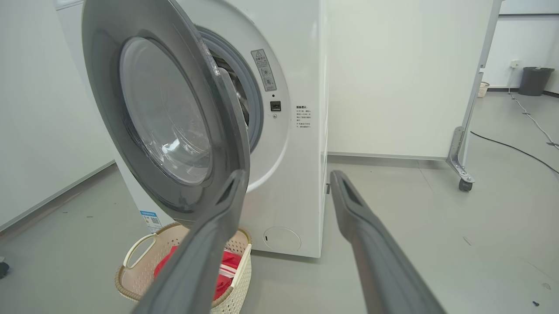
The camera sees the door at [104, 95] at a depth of 450 mm.
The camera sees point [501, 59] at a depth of 2192 mm.
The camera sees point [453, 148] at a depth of 880 mm.
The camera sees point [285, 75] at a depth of 363 mm.
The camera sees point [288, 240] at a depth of 550 mm.
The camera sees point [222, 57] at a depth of 384 mm.
